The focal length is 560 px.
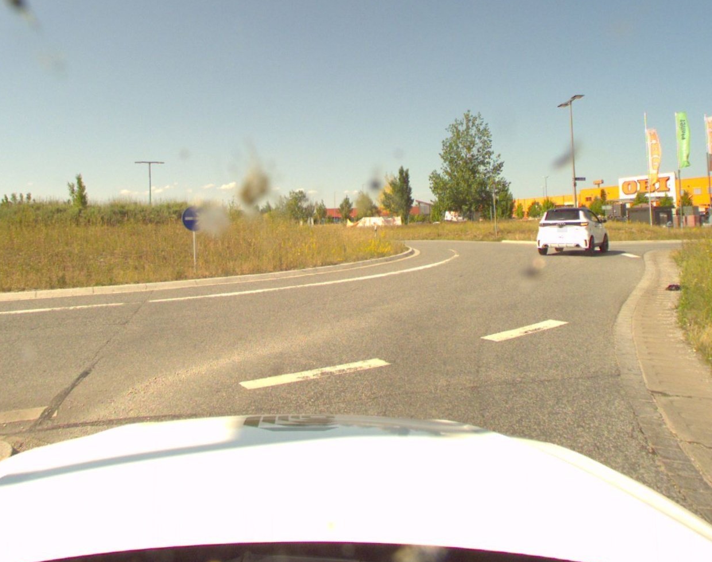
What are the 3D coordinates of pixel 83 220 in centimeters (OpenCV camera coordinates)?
(-768, -163, 1471)

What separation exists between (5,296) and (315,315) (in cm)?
594

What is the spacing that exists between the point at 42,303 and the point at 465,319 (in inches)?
268

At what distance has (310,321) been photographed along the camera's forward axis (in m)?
7.69

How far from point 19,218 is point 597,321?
15687 millimetres

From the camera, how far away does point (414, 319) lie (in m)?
7.61

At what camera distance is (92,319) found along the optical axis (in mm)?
7612

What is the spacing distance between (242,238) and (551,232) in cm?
925

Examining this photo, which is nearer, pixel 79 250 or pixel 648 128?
pixel 79 250

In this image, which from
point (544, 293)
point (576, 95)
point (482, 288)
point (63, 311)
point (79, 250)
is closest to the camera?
point (63, 311)

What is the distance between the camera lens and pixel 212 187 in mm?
12590

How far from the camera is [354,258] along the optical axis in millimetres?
15063

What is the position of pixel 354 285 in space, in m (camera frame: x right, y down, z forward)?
(-0.08, 0.07, 10.87)

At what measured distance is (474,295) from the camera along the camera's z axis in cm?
953

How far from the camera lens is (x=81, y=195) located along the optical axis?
19301 mm

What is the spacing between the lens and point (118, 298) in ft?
31.0

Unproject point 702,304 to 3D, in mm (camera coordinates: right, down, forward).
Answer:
(4711, 257, 8542)

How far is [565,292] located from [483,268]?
13.8ft

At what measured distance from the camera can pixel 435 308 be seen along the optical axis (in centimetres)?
838

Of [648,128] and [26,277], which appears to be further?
[648,128]

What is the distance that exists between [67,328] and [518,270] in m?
9.80

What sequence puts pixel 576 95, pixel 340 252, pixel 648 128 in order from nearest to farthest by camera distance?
pixel 340 252, pixel 576 95, pixel 648 128

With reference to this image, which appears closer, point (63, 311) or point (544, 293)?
point (63, 311)
